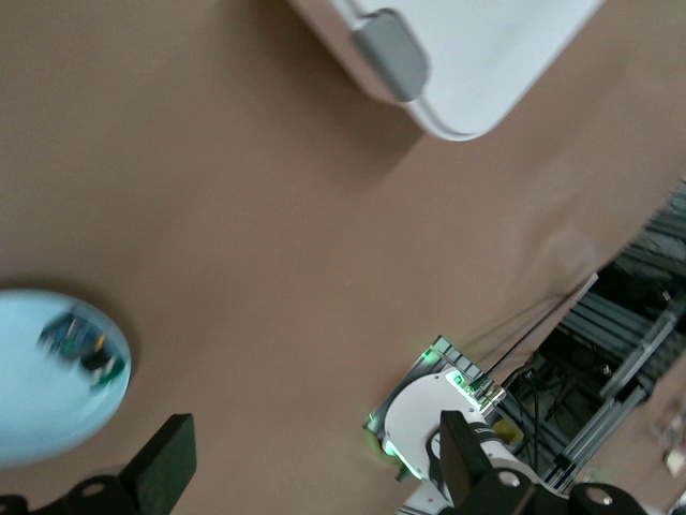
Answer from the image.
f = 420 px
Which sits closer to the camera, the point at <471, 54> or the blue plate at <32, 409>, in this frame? the point at <471, 54>
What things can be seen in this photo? A light-blue round dish with a small dark blue and green object in it, a white object with rounded corners and a grey patch, a white robot part with green lights, metal framing with cables, and dark gripper fingers on a brown surface.
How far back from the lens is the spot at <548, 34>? 14.0 inches
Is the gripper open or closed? It is open.
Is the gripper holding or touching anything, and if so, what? The gripper doesn't appear to be holding anything.
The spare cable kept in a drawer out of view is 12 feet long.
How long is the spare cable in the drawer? 12 feet
